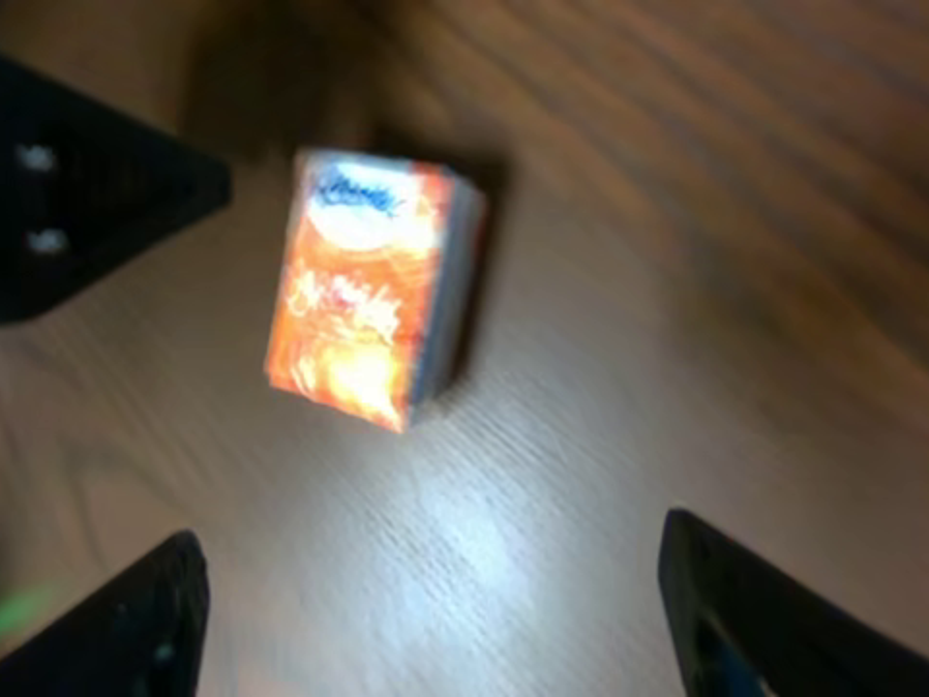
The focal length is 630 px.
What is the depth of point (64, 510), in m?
0.294
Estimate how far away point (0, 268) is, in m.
0.155
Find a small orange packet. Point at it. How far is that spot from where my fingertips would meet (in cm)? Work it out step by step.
Where the fingertips would meet: at (416, 576), depth ≈ 9.5 cm
Small orange packet: at (388, 213), depth ≈ 17.0 cm
Ahead = object depth − fingertip depth = 17.0 − 9.5 = 7.5 cm
Right of the fingertips ≈ -0.8 cm
Down from the fingertips ≈ -7.0 cm
Straight-line distance = √(ahead² + right² + down²) = √(7.5² + (-0.8)² + (-7.0)²) = 10.3 cm
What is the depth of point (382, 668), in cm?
21.7
